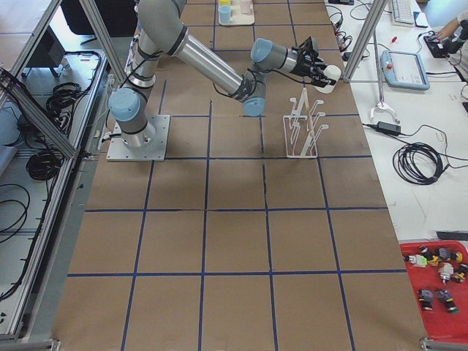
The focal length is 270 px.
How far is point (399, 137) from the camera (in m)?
1.315
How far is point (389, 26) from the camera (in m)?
1.765
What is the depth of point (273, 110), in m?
1.315
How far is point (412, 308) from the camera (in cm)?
88.2
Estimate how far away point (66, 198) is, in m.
1.956
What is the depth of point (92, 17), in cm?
110.6
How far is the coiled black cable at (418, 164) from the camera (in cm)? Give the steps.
Actual span ≈ 20.3 cm
Edges: (404, 146), (433, 182)
Span in pixels = sqrt((433 - 404)^2 + (182 - 146)^2) = 46 px
Distance = focal length * actual span / span in pixels = 270 * 20.3 / 46 = 119.2 cm
